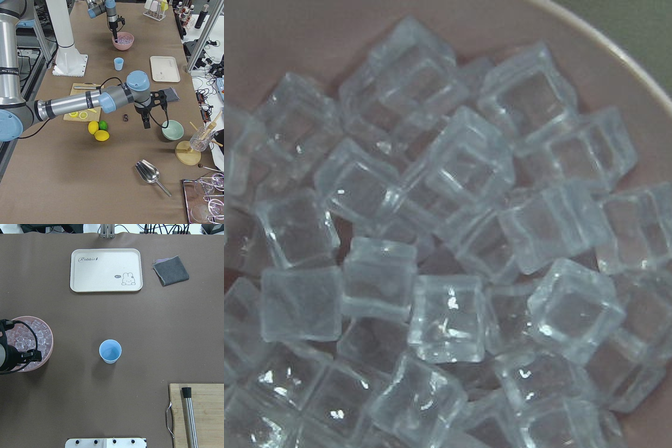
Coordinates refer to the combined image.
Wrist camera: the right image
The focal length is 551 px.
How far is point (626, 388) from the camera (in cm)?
18.9
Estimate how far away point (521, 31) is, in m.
0.17
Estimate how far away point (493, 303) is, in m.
0.19
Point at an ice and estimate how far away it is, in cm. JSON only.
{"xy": [397, 292], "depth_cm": 18.2}
